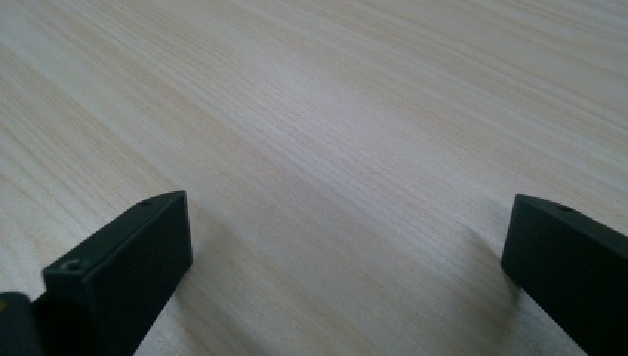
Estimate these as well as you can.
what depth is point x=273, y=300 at 91 millimetres
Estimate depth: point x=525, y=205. 75 millimetres
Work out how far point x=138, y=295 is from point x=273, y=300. 40 millimetres
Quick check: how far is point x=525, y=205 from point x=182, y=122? 111 millimetres
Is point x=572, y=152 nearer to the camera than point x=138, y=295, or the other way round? point x=138, y=295
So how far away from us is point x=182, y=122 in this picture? 120 millimetres
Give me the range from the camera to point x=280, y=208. 104 millimetres
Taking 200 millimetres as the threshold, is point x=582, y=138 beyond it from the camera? no
